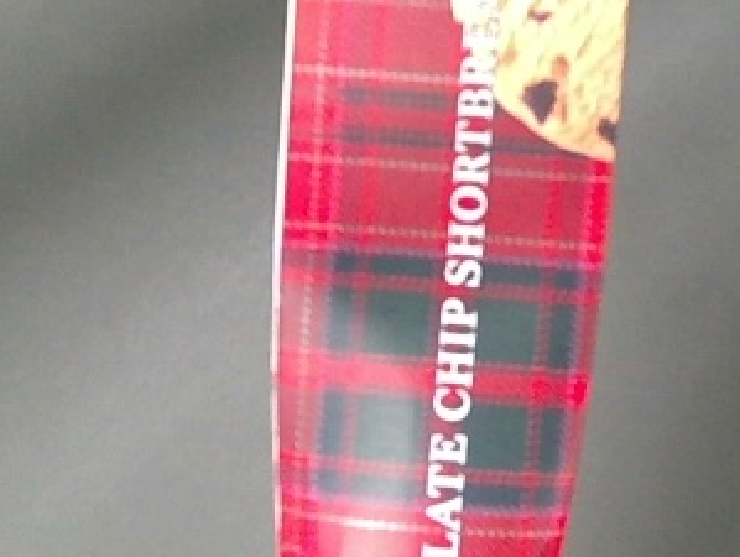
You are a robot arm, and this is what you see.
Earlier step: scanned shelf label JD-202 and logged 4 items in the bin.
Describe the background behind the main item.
The background is a plain, dull grey surface with soft darker and lighter areas.
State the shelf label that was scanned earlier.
JD-202
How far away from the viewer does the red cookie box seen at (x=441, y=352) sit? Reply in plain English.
It's 4.3 inches away.
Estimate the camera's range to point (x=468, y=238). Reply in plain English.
4.2 inches from the camera.
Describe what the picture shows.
A red tartan package with white lettering that includes "CHIP SHORTBR" and a picture of a chocolate chip biscuit is seen close up against a plain grey background.
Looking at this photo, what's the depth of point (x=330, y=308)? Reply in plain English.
Roughly 4.3 inches from the viewpoint.
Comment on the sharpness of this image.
The image is somewhat blurry and grainy, though the large white letters are still readable.
